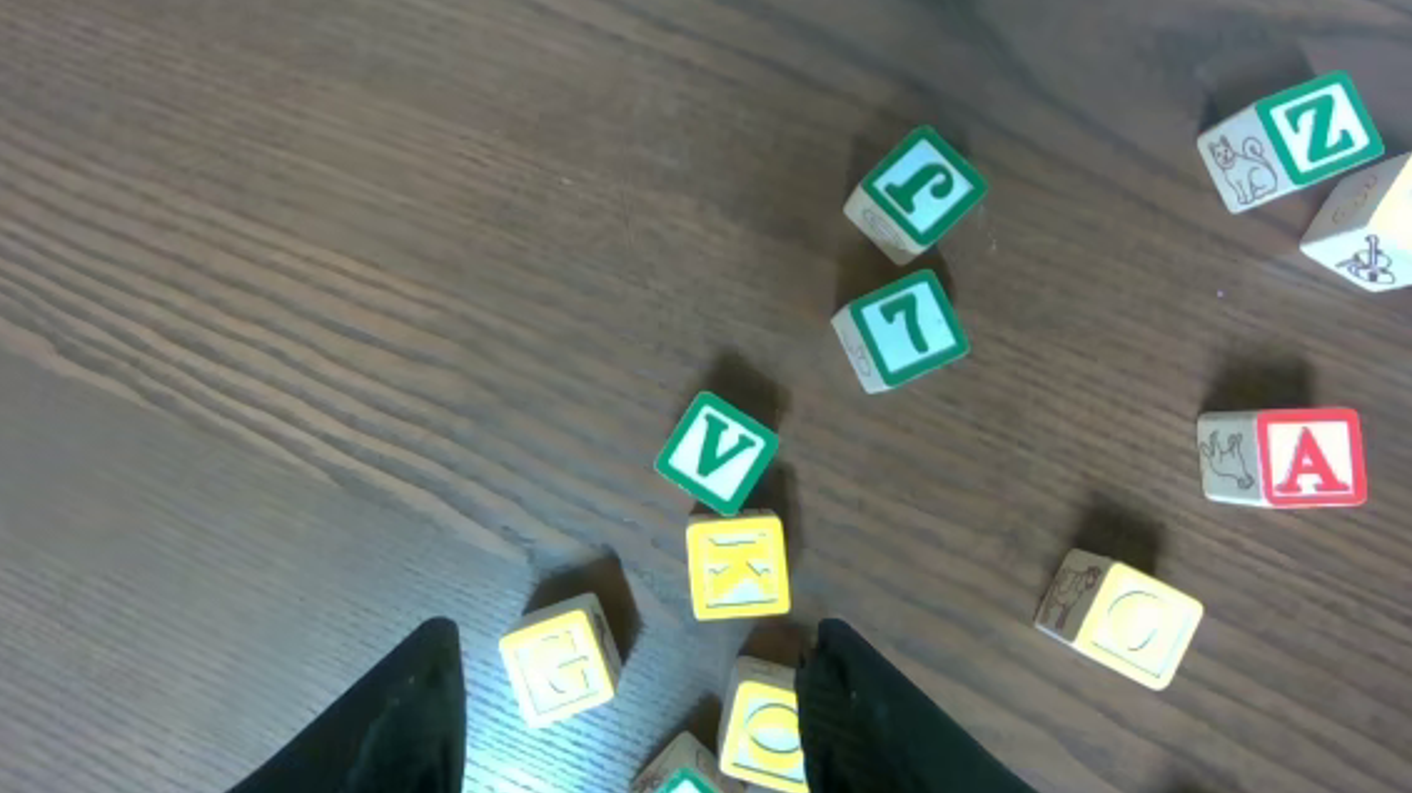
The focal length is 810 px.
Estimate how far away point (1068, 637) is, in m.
0.249
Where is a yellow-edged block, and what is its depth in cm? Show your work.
Location: (732, 544)
Endpoints: (733, 518), (742, 617)
Span in pixels = sqrt((742 - 733)^2 + (617 - 518)^2) = 99 px
Real span ≈ 3.1 cm
Distance from the camera = focal length * real span / span in pixels = 810 * 3.1 / 99 = 25.4 cm
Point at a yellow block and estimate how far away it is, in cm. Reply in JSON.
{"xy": [759, 729], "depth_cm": 25.0}
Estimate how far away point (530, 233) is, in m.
0.299
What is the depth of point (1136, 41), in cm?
28.5
